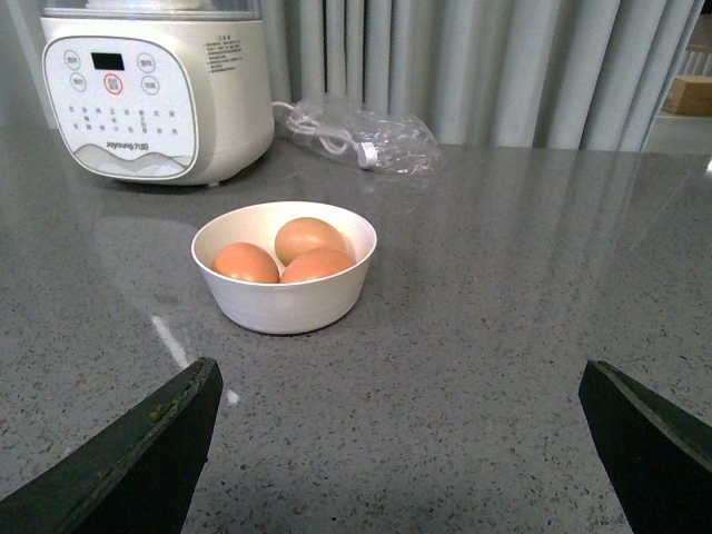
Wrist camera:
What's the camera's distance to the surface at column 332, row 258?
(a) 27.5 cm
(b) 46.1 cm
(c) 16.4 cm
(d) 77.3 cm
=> a
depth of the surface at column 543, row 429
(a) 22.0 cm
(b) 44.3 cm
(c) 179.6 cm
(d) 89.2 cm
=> a
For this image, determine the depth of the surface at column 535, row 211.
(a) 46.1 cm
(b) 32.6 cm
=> a
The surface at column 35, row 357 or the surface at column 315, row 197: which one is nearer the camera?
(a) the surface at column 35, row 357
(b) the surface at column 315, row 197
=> a
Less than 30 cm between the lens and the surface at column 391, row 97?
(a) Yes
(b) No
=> b
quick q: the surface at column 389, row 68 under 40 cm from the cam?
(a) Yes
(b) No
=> b
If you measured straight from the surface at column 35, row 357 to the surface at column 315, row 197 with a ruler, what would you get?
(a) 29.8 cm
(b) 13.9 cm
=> a
